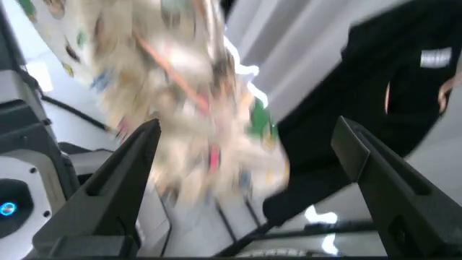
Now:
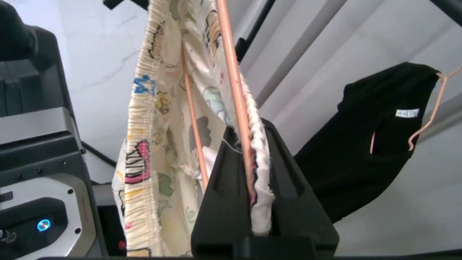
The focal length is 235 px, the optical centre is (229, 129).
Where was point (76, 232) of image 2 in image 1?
[44, 215]
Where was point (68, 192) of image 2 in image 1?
[31, 171]
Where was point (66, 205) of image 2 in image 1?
[30, 186]
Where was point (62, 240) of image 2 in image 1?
[28, 226]
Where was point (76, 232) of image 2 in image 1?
[45, 215]
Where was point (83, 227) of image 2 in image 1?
[52, 209]
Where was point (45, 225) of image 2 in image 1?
[10, 209]
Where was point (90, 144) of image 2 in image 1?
[78, 108]
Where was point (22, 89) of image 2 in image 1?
out of view
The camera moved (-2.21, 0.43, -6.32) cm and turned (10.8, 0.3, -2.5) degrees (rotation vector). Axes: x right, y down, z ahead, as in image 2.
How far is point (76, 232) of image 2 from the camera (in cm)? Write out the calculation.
Match in image 1: (44, 215)
Lens distortion: small
With the camera's turn undone = (44, 215) rotated by (-10.8, -0.3, 2.5) degrees = (20, 261)
Parallax in x = 20 - 76 = -56 px
Pixels from centre = 20 - 229 = -209 px
Depth = (focal length · move right - pixels from centre · move ahead) / parallax = (235 · (-2.21) - (-209) · (-6.32)) / (-56) = (-519.35 - 1320.88) / (-56) = -1840.23 / (-56) = 32.9 cm
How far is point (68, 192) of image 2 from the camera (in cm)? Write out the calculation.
Match in image 1: (31, 171)
Lens distortion: too large to triangulate
Estimated depth ≈ 35.6 cm
